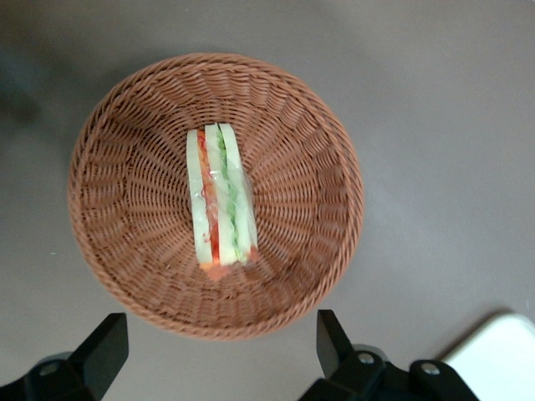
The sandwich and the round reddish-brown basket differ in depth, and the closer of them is the sandwich.
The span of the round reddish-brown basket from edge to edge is 29.0cm.
